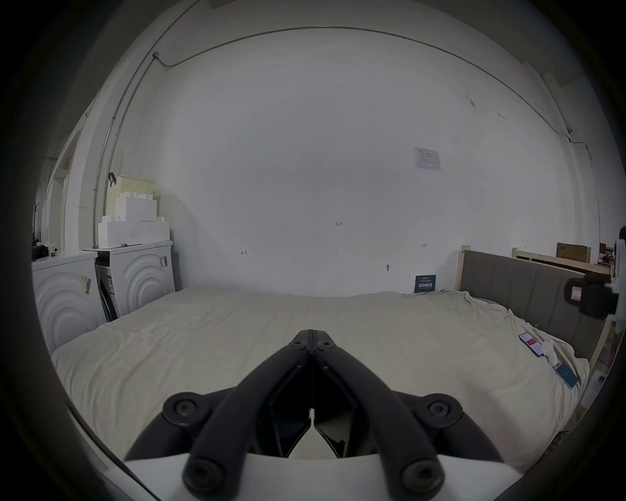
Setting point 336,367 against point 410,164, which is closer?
point 336,367

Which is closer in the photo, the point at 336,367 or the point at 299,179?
the point at 336,367

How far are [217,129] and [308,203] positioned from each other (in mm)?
999

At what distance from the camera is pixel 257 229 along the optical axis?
120.3cm

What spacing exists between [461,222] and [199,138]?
2195 millimetres

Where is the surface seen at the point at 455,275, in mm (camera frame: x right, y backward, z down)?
(1090, -1140, 191)

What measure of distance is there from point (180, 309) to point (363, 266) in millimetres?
1116

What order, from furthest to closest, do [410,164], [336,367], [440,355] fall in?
[410,164], [440,355], [336,367]

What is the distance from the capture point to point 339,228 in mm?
1167

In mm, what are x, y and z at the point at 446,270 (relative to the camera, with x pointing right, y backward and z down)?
(987, -1144, 144)

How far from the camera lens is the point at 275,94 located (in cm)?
108.6

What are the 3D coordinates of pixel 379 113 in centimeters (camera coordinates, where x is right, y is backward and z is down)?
(48.4, -105.9, -101.2)

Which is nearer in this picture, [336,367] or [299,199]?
[336,367]

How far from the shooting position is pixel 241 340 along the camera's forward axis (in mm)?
604

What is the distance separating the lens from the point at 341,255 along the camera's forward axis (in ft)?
3.88

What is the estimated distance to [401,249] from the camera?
115.5cm

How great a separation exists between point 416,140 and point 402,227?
67.6 cm

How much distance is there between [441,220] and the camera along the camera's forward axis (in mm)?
1113

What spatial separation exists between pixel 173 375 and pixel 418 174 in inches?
64.29

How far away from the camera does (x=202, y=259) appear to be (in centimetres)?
125.4

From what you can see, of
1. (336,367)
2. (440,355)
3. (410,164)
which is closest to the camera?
(336,367)

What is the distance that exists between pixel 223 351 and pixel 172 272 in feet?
3.29

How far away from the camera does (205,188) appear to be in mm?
1199
